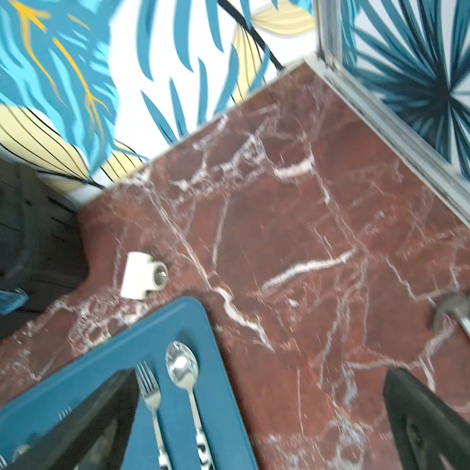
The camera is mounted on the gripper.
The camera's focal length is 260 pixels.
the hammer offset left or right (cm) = 20.6 to the right
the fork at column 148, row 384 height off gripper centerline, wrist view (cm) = 23.3 down
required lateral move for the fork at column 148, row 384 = left
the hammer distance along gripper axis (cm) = 15.2
